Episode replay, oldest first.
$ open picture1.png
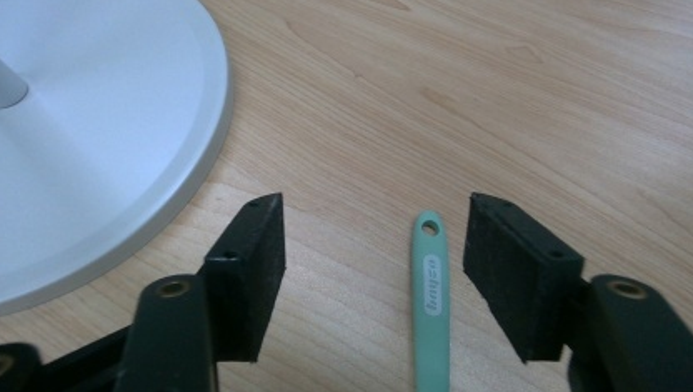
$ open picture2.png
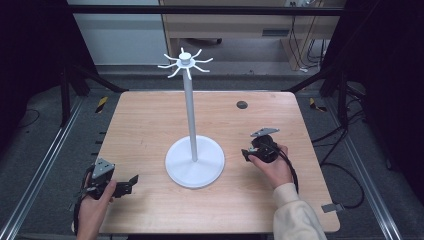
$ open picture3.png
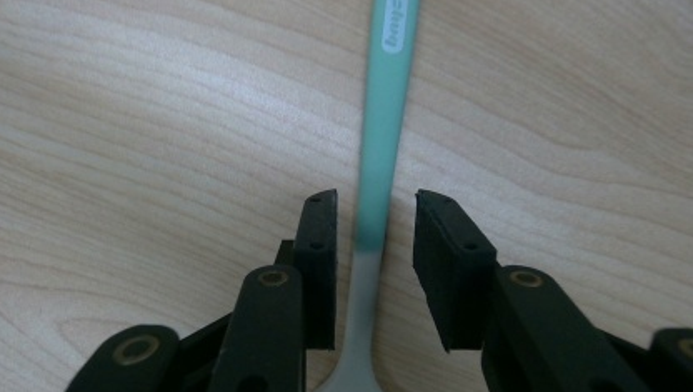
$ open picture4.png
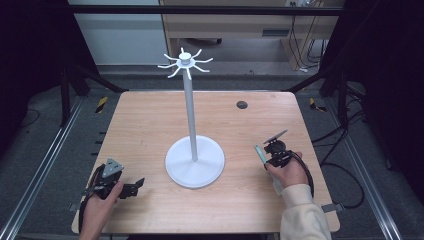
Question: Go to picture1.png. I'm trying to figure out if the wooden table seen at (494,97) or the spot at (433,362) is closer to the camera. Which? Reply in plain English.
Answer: The spot at (433,362) is closer.

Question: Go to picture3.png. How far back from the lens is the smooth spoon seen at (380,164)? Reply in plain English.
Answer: The camera is 12.5 cm from the smooth spoon seen at (380,164).

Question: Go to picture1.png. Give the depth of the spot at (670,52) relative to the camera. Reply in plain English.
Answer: Somewhere near 21.3 cm.

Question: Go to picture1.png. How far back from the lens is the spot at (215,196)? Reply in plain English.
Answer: Roughly 16.6 cm from the viewpoint.

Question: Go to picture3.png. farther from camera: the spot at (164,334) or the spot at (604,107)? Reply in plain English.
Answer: The spot at (604,107).

